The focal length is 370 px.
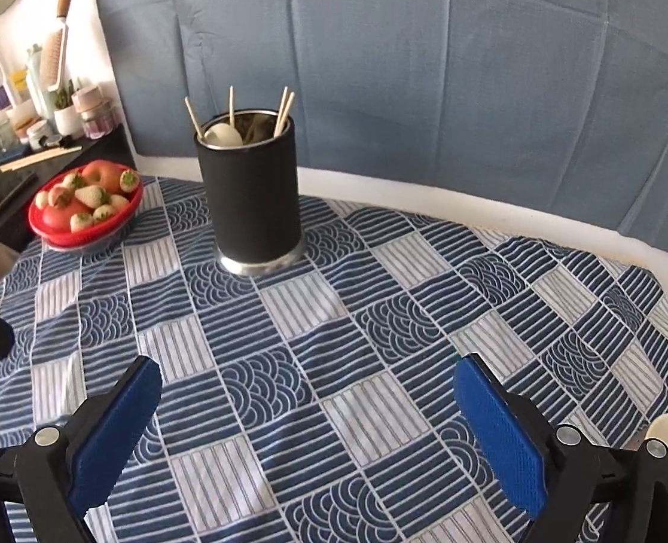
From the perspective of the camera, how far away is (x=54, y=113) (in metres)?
0.528

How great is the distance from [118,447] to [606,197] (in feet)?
2.029

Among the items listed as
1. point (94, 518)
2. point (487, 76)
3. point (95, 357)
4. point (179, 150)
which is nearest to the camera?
point (94, 518)

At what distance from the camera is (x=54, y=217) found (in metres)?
0.372

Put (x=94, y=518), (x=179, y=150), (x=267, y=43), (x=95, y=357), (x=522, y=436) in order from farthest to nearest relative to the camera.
(x=179, y=150), (x=267, y=43), (x=95, y=357), (x=94, y=518), (x=522, y=436)

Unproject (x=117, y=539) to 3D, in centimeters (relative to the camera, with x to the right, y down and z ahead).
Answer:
(-17.3, 22.9, 20.6)

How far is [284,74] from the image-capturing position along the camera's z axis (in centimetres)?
46.4

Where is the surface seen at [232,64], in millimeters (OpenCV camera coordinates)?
(-146, -307, 470)

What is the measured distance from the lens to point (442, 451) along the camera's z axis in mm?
282

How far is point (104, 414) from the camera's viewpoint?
74 mm

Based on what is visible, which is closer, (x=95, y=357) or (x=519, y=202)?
(x=95, y=357)

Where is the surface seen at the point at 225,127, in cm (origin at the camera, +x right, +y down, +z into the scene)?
(-11.7, -15.8, 37.1)

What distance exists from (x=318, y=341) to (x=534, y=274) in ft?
0.936

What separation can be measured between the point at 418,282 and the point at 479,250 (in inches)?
4.22

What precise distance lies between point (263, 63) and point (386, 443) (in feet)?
1.626

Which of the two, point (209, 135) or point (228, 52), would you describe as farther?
point (228, 52)

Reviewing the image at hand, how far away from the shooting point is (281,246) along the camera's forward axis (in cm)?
41.9

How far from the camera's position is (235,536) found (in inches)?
8.92

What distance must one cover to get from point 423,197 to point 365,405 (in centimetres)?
34.3

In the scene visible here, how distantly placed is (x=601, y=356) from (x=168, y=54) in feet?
2.443

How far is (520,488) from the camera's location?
70mm

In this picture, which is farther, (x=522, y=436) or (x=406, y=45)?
(x=406, y=45)

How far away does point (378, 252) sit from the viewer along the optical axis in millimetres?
454
